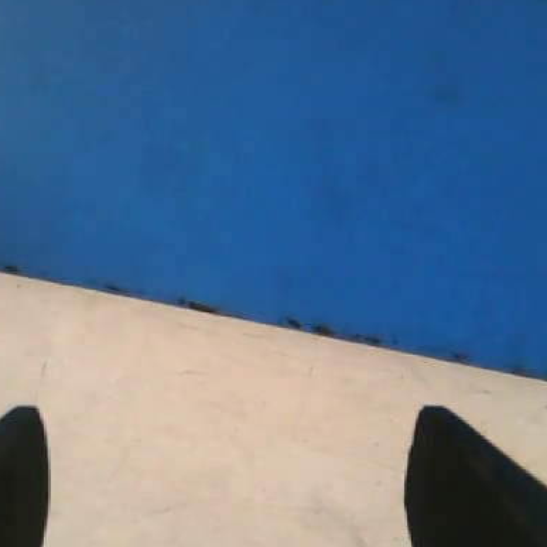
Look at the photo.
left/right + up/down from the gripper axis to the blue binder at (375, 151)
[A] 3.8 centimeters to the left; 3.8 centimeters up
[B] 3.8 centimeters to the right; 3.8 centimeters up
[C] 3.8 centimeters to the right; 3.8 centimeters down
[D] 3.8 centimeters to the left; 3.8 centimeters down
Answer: [B] 3.8 centimeters to the right; 3.8 centimeters up
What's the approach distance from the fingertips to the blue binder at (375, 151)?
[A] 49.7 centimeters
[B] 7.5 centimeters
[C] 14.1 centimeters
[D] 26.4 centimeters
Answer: [B] 7.5 centimeters
